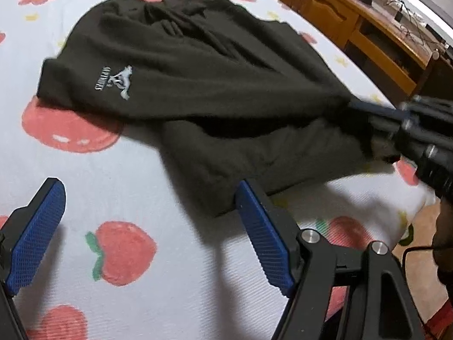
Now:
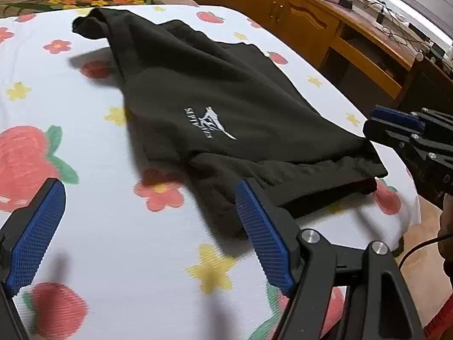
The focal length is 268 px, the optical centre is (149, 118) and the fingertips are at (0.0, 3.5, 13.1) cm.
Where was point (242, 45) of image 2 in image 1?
[276, 23]
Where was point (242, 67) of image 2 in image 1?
[278, 41]
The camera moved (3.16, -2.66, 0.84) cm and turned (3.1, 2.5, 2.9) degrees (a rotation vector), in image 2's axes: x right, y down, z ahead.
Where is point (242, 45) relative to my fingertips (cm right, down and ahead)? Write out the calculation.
Match in image 1: (276, 23)
Lens distortion: too large to triangulate
Estimated depth ≈ 31.8 cm
Right of the camera ≈ 11.9 cm
Down from the camera ≈ -9.3 cm
Offset = (right, down, depth) − fingertips = (11.9, -9.3, 31.8) − (0.0, 3.5, 13.1) = (11.9, -12.8, 18.7) cm
Would the fingertips close on that exact spot? no
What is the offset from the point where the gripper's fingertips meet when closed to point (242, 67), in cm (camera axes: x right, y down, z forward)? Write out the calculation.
Match in image 1: (278, 41)
Lens distortion: too large to triangulate
Estimated depth ≈ 24.1 cm
Right of the camera ≈ 8.9 cm
Down from the camera ≈ -4.8 cm
Offset = (right, down, depth) − fingertips = (8.9, -4.8, 24.1) − (0.0, 3.5, 13.1) = (8.9, -8.3, 11.0) cm
Would the fingertips close on that exact spot? no
